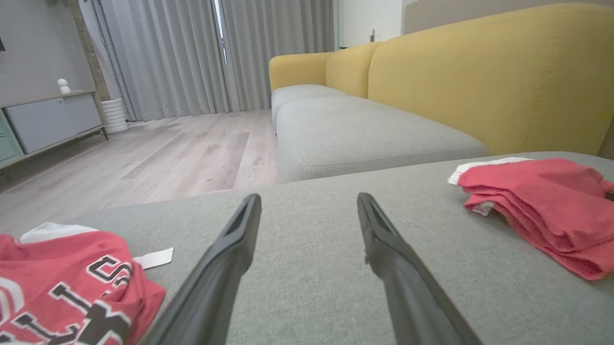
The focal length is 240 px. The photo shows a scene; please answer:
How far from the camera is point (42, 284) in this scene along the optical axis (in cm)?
19.8

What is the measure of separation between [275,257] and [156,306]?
10.8cm

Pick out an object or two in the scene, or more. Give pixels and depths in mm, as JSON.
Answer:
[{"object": "low cabinet", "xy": [39, 121], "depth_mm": 1691}]

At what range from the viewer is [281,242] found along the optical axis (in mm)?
258

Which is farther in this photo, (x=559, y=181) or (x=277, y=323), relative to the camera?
(x=559, y=181)

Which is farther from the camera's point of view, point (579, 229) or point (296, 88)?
point (296, 88)

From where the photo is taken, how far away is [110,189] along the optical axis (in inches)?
53.56

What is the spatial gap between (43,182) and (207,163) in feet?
3.571

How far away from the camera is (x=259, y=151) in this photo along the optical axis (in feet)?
5.946

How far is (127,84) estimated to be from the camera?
3.230 m

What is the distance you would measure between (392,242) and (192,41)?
12.704ft

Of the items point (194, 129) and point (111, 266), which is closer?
point (111, 266)

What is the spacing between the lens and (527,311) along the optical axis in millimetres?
170

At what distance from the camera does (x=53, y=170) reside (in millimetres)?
1727

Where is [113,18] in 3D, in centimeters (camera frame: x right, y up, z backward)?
(-238.1, 190.2, -294.2)

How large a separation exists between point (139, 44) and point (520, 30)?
3891 mm

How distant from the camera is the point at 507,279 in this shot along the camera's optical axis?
0.195 metres

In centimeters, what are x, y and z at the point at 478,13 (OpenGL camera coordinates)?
(77.0, 71.9, -107.8)
